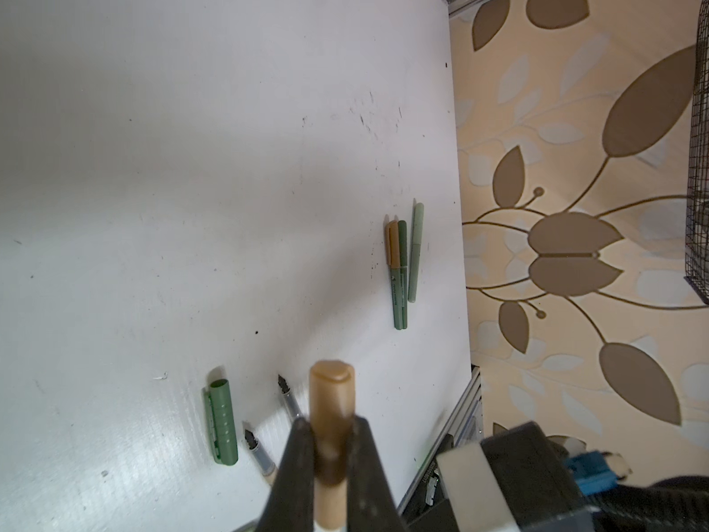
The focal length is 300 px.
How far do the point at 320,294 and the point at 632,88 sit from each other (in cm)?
58.7

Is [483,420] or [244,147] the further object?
[483,420]

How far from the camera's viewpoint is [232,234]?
21.8 cm

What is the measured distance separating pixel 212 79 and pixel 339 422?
0.743 ft

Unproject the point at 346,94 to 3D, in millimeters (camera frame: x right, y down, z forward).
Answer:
(-10, -175, 326)

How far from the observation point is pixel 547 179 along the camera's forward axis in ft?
1.944

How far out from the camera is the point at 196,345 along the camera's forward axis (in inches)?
7.77

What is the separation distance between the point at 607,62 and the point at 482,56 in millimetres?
197

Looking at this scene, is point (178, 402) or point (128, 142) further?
point (178, 402)

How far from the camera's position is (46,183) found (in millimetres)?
136

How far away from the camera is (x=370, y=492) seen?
65 millimetres

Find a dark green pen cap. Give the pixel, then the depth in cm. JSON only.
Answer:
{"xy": [223, 427], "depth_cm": 20.3}

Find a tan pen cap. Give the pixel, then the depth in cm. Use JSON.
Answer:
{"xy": [332, 397], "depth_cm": 8.0}

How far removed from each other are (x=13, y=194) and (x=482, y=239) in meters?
0.708

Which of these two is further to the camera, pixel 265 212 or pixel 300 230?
pixel 300 230

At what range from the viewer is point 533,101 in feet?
1.897

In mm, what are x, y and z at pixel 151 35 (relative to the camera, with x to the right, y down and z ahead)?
(-125, -132, 173)

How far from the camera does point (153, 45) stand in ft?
0.569

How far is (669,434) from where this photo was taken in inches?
22.65
